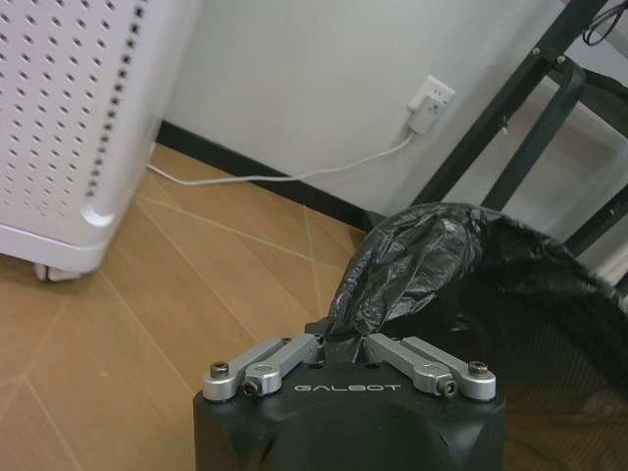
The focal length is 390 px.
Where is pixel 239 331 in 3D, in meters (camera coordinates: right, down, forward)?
(-0.120, 0.139, 0.606)

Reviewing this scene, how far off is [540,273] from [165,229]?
0.614 meters

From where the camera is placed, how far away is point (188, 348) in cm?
53.5

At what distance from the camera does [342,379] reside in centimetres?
15.8

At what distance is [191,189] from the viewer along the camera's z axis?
2.748 ft

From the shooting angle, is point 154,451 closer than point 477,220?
No

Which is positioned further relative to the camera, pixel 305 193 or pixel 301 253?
pixel 305 193

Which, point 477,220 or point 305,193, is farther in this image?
point 305,193

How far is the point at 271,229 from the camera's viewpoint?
0.879 metres

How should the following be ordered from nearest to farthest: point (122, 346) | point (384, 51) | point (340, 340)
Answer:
point (340, 340)
point (122, 346)
point (384, 51)

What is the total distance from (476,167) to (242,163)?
62.1 centimetres

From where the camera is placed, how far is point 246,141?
0.935 m

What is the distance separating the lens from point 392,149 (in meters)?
0.977

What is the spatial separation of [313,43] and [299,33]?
3.5 cm

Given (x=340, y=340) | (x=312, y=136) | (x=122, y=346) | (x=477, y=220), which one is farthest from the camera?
(x=312, y=136)

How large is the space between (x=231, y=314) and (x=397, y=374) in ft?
1.638

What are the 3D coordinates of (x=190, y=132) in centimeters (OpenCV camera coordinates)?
(-29.4, -25.7, 90.4)

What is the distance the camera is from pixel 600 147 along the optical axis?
1.042 metres

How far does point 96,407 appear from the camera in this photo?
0.420 metres

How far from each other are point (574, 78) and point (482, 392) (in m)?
0.748

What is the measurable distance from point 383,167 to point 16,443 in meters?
0.884

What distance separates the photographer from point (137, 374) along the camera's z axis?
47.1 cm

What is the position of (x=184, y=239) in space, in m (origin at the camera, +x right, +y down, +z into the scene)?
(-0.240, -0.004, 0.705)
